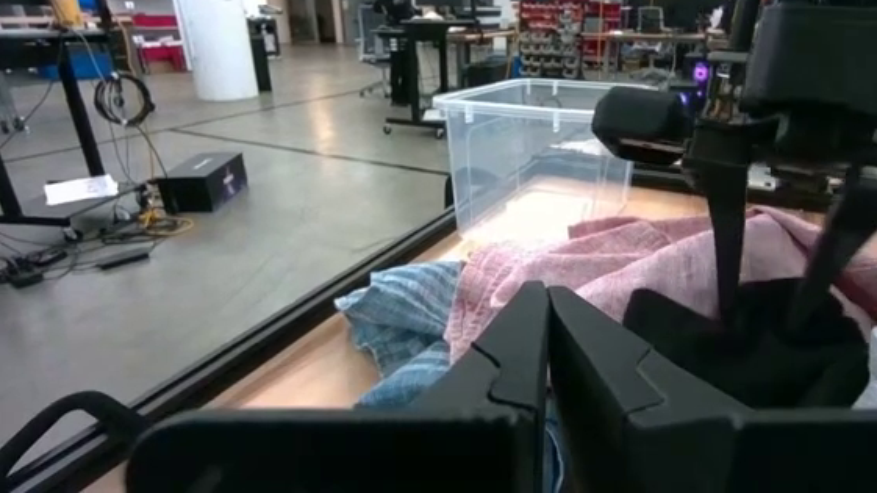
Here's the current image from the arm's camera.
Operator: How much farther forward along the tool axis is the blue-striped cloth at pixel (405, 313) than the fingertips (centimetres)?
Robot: 21.3cm
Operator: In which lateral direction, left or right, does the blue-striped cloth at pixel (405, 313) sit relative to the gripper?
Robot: Left
